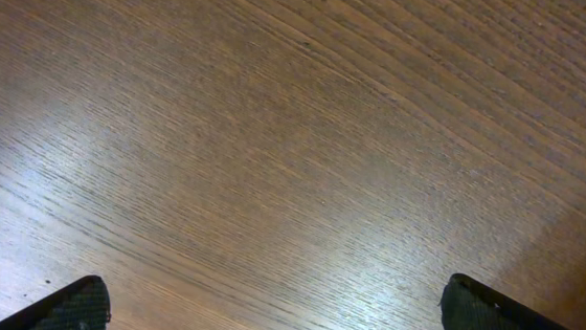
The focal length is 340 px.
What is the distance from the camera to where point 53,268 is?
232 millimetres

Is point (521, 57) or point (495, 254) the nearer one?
point (521, 57)

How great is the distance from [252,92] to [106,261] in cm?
15.7

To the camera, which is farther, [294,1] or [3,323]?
[294,1]

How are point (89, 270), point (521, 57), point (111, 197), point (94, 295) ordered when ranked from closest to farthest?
point (94, 295)
point (521, 57)
point (111, 197)
point (89, 270)

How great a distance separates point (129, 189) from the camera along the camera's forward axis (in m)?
0.20

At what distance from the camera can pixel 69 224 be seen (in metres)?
0.21

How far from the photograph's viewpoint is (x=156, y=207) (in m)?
0.20

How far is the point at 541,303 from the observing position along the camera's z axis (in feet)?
0.66

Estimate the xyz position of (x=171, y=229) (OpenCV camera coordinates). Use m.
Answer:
(-0.076, 0.040, 0.208)

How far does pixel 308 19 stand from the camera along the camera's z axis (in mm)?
155

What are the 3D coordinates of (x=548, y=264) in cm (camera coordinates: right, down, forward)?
(14.2, 5.5, 19.1)

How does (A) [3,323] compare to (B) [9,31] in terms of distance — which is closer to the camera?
(A) [3,323]

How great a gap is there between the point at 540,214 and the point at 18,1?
11.30 inches

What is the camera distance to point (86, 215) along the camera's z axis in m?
0.21

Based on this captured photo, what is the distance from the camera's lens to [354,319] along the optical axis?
0.724ft

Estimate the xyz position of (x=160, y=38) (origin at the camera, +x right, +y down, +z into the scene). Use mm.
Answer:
(-65, -62, 164)

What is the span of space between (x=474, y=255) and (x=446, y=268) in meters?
0.02

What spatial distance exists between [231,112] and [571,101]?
0.521ft

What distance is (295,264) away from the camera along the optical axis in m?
0.21

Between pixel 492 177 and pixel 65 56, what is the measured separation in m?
0.23

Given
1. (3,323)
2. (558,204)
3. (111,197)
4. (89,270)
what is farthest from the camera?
(89,270)

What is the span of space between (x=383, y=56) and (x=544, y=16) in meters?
0.07
